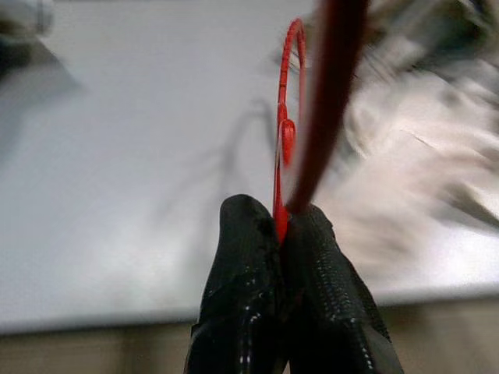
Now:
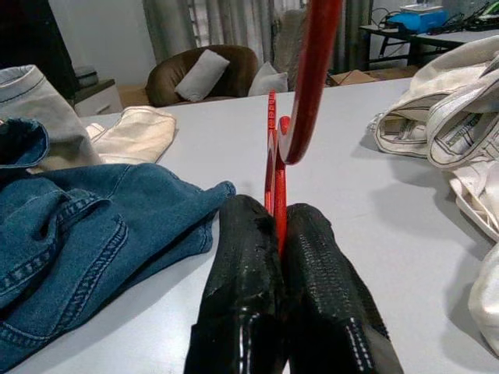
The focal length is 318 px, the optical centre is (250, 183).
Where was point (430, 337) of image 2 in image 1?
hidden
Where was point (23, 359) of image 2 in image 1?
out of view
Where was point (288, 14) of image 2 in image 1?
out of view
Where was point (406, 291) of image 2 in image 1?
hidden
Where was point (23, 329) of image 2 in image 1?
out of view
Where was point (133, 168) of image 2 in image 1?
out of view
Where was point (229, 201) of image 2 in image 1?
on the gripper
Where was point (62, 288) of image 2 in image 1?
out of view
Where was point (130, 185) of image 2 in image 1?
out of view
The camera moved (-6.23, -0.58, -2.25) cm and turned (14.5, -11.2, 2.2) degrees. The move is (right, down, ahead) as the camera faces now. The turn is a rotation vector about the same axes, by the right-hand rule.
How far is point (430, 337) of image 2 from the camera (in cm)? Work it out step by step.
Match in image 1: hidden, so can't triangulate
Depth: about 18.9 cm
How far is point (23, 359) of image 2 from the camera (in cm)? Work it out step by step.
Match in image 1: out of view, so can't triangulate
Depth: about 20.9 cm
